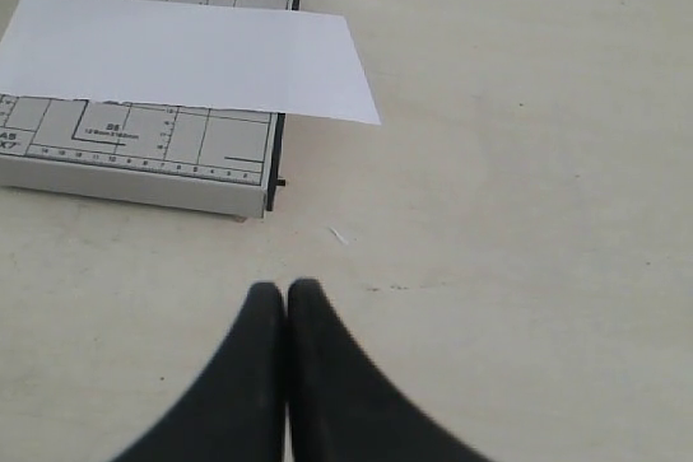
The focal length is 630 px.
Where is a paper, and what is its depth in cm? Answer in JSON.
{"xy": [71, 45], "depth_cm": 43.7}
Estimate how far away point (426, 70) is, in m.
0.500
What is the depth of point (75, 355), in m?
0.341
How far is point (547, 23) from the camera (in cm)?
54.7
